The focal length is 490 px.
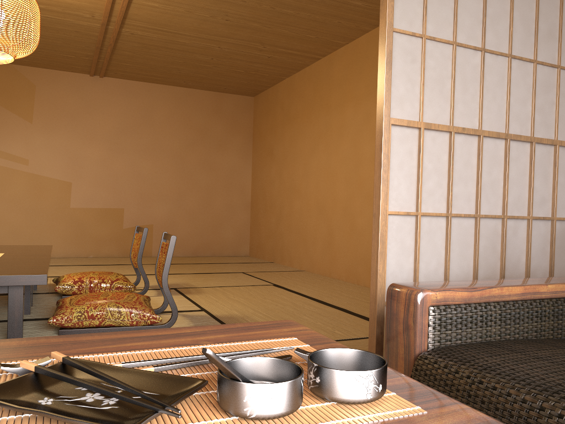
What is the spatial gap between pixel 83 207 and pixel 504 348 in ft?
21.3

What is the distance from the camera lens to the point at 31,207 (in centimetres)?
644

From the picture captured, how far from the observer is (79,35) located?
5170 millimetres

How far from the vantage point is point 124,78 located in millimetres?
6797

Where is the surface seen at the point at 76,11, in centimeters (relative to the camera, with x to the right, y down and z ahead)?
(-191, -195, 454)

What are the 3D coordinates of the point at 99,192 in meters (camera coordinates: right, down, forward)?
(-2.53, -0.40, 6.78)

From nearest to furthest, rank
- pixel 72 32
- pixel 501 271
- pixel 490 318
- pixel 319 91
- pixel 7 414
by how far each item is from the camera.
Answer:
pixel 7 414
pixel 490 318
pixel 501 271
pixel 72 32
pixel 319 91

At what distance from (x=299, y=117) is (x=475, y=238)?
467 centimetres

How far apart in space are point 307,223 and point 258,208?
1622 mm

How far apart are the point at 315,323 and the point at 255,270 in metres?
2.81

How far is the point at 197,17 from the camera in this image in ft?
15.0

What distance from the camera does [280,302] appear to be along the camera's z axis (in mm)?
3810

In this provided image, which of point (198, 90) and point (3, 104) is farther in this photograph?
point (198, 90)

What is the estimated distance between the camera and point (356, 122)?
16.4 ft

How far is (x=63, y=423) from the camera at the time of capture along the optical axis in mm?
429

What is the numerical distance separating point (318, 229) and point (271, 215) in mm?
1399

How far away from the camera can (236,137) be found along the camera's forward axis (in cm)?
758

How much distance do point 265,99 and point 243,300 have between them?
4.18 meters

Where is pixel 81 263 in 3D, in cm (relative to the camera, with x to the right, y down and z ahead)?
(-245, 51, 598)

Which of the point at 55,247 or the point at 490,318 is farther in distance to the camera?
the point at 55,247

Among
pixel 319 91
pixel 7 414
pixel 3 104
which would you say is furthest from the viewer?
pixel 3 104

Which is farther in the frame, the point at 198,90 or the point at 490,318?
the point at 198,90

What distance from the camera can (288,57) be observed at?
5.66 m
